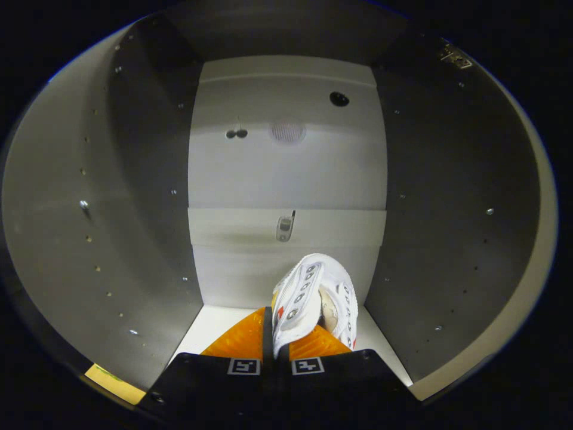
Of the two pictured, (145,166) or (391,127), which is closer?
(145,166)

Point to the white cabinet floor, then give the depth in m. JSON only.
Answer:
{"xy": [215, 322], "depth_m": 0.288}

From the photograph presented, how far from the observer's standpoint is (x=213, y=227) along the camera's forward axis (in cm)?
30.8

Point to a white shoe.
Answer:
[314, 295]

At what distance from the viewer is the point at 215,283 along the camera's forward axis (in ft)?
1.079

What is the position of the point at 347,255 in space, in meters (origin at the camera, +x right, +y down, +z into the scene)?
(0.106, 0.080, 0.321)

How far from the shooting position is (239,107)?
0.277 metres

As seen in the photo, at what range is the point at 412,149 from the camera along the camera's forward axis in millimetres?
225

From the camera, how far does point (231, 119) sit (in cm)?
28.1

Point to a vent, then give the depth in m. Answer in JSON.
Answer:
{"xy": [287, 132], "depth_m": 0.288}

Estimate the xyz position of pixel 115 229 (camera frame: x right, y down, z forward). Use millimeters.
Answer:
(-164, 13, 134)

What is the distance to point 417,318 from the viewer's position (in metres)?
0.185

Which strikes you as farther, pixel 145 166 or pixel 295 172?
pixel 295 172

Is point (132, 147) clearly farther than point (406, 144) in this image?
No

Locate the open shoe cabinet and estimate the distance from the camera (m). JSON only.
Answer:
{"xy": [284, 173], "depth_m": 0.299}

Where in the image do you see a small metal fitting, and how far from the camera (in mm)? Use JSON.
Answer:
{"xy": [285, 227], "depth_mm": 310}

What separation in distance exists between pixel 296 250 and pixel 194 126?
0.303 metres

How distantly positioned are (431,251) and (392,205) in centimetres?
12.1

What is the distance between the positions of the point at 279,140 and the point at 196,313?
0.387 m

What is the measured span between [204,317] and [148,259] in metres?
0.194

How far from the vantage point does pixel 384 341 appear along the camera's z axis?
230mm

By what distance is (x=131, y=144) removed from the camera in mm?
145
